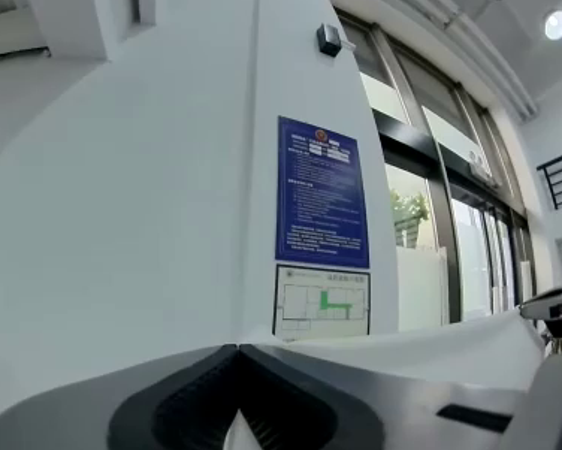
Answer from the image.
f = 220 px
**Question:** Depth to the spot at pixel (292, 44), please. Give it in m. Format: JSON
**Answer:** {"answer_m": 0.853}

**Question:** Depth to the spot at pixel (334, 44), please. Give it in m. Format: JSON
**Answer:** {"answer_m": 0.870}

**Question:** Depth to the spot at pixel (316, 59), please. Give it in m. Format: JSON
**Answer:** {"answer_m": 0.875}

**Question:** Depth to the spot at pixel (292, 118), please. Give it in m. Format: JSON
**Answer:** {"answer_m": 0.699}

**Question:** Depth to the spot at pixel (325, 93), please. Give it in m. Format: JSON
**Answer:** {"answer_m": 0.810}

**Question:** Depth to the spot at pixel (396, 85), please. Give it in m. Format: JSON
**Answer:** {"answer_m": 1.871}

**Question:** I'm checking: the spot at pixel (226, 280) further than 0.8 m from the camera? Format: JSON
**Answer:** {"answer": false}

